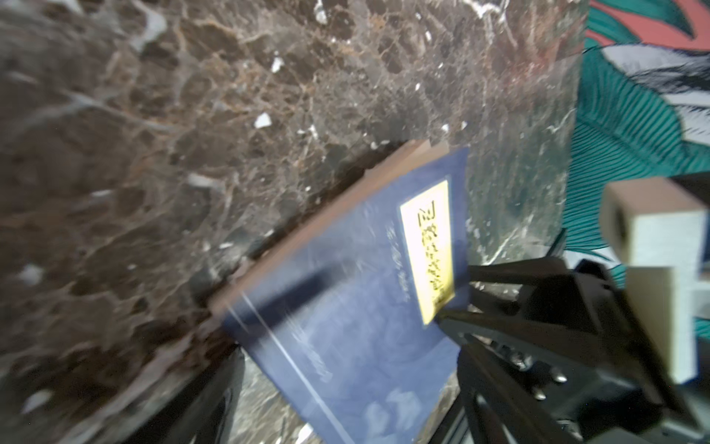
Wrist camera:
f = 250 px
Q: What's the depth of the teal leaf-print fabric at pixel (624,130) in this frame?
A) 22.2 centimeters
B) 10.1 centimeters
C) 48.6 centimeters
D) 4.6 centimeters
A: C)
